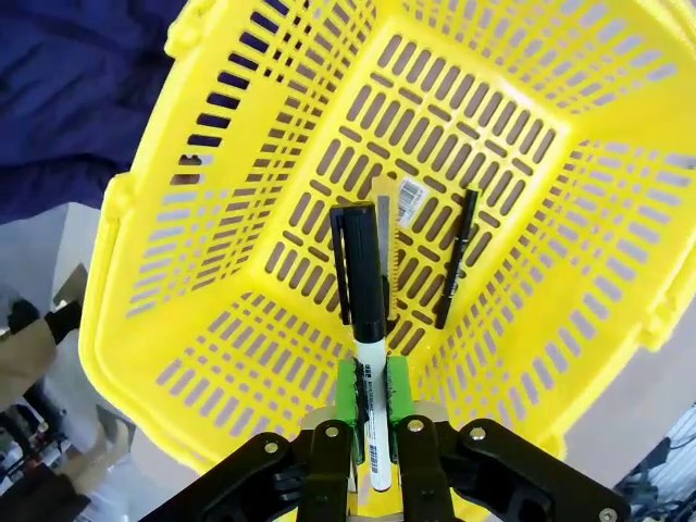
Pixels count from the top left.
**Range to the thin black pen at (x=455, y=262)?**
33.0cm

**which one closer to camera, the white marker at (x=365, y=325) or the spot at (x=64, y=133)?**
the white marker at (x=365, y=325)

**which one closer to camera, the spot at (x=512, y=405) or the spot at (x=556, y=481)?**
the spot at (x=556, y=481)

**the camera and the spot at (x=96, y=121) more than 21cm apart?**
yes

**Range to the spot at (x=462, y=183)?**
32.2cm

